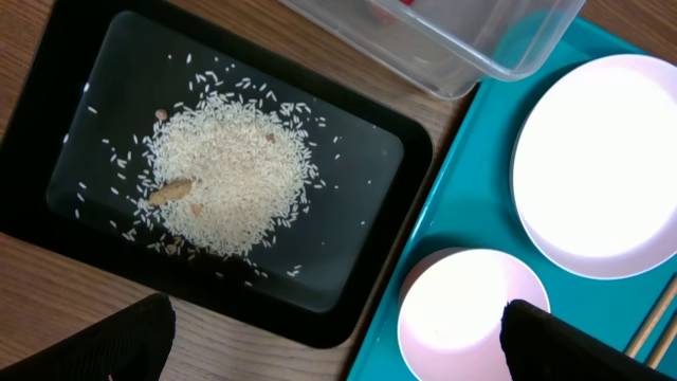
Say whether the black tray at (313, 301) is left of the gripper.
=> Yes.
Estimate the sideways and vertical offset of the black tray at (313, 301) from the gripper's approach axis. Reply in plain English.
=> The alignment correction needed for the black tray at (313, 301) in the end effector's frame is 0.9 inches left and 5.6 inches down.
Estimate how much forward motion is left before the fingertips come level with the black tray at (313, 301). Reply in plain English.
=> The forward offset of the black tray at (313, 301) from the gripper's fingertips along the approach axis is 6.0 inches.
